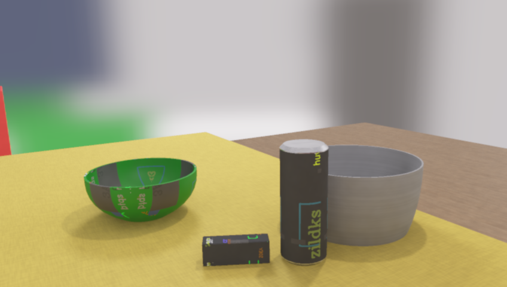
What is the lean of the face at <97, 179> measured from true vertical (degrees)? 10
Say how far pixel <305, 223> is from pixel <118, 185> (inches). 14
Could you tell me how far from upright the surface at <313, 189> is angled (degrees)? 0
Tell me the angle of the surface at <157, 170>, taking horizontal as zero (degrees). 77
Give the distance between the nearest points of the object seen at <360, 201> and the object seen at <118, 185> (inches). 5
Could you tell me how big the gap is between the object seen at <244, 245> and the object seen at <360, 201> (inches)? 3
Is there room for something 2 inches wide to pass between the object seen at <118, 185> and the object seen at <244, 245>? Yes.
